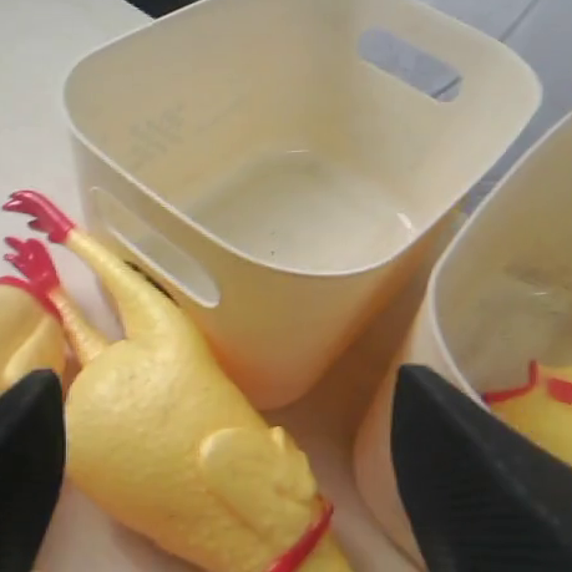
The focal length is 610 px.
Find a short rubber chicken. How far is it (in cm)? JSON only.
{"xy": [172, 452], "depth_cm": 24.6}
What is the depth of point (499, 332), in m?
0.395
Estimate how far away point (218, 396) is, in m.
0.260
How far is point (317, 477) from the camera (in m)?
0.324
